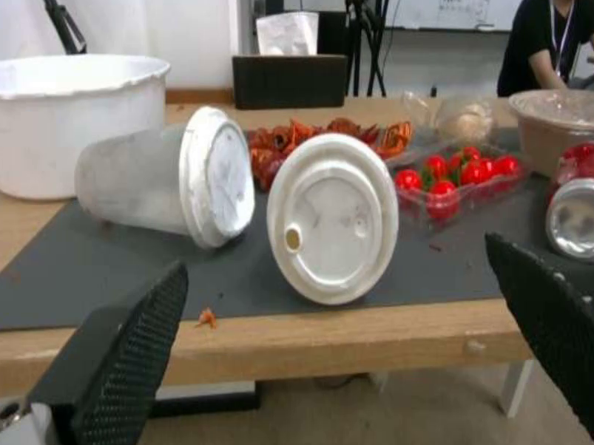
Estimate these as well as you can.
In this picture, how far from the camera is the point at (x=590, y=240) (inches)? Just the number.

11.8

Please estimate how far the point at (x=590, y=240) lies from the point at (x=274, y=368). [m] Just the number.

0.279

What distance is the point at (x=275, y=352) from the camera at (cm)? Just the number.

23.9

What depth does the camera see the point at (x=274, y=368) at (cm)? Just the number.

24.3

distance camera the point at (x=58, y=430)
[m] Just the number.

0.070

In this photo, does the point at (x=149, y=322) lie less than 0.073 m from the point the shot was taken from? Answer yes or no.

No.

